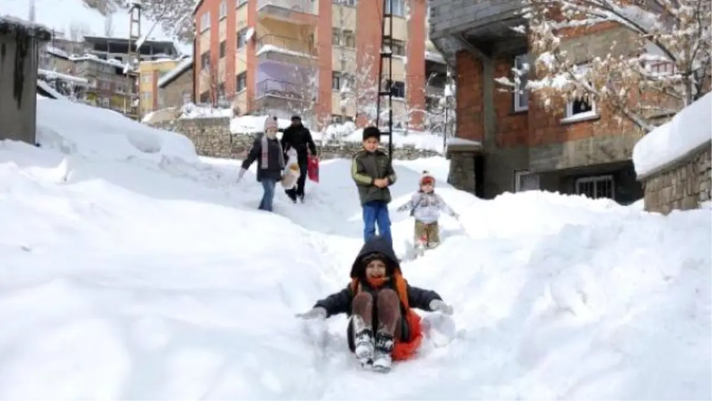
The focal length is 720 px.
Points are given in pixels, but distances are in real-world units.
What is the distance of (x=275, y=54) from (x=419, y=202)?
29.2 meters

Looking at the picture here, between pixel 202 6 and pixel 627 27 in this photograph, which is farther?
pixel 202 6

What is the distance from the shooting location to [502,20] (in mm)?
18609

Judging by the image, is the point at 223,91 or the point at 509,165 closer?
the point at 509,165

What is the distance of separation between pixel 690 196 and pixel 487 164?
1280 cm

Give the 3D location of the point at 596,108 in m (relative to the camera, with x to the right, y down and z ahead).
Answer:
(4.42, -1.69, 13.21)

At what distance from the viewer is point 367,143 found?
880 centimetres

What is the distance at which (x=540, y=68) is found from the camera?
464 inches

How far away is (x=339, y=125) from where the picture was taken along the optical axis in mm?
33281

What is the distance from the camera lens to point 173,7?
70.6m

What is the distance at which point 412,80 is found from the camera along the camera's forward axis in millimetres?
42469

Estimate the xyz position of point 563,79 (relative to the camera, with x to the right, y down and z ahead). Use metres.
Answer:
(3.20, -1.85, 11.06)

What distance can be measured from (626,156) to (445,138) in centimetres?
1281

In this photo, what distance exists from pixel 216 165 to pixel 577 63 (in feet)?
31.0

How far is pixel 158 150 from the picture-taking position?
18.5 m

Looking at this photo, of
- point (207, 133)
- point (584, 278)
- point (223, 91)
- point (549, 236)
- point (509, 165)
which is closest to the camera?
point (584, 278)

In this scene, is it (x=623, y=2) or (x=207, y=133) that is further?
(x=207, y=133)

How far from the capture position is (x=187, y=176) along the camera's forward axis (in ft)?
49.4

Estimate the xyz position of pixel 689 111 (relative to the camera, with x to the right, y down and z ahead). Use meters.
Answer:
(3.82, -1.02, 8.25)

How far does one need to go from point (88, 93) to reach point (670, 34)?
5429 centimetres

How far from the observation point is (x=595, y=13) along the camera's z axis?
11.2 metres

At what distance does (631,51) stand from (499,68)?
4925mm

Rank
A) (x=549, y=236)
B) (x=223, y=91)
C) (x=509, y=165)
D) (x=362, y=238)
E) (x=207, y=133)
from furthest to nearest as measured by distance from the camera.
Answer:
(x=223, y=91) → (x=207, y=133) → (x=509, y=165) → (x=362, y=238) → (x=549, y=236)
